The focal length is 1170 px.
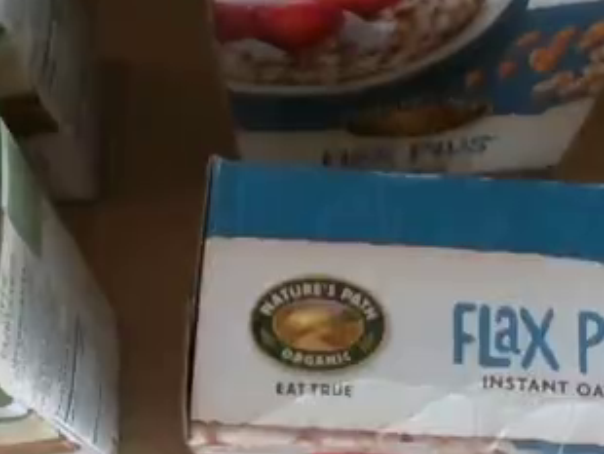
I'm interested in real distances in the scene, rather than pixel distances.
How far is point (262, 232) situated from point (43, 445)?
5.14 inches

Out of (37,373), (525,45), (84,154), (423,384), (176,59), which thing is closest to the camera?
(423,384)

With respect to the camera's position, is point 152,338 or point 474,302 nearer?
point 474,302

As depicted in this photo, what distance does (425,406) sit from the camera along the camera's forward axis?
0.25 meters

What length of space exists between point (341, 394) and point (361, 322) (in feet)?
0.05

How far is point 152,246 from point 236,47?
0.14 m

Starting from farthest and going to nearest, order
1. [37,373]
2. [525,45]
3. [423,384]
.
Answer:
[525,45], [37,373], [423,384]

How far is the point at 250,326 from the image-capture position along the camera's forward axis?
0.833ft

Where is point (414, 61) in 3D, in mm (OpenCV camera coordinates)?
(33, -49, 356)

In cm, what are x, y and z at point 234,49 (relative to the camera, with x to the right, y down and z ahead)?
(-1.9, -5.0, 34.1)

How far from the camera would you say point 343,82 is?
0.37m

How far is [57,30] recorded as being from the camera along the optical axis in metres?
0.40

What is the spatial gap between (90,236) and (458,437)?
9.98 inches

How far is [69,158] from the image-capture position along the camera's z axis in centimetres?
42.6

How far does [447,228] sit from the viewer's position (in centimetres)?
26.0

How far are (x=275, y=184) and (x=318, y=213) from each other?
12 mm

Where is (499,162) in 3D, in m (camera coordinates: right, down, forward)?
(0.076, -0.024, 0.456)

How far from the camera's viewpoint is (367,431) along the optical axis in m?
0.25

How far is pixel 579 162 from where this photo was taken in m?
0.48

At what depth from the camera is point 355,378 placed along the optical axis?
249 millimetres

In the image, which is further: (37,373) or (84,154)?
(84,154)

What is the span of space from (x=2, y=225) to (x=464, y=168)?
0.23 metres

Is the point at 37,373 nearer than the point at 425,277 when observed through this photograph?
No
